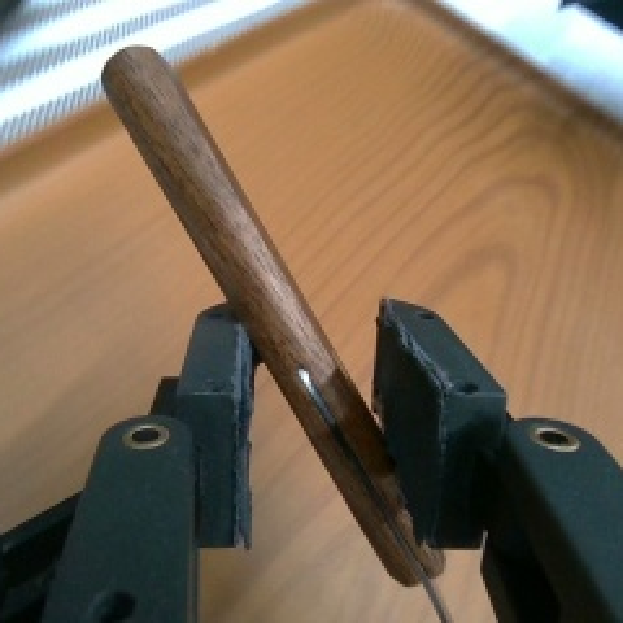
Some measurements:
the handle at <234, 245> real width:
1.1 centimetres
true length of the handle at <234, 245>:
9.6 centimetres
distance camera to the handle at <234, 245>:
8.8 centimetres
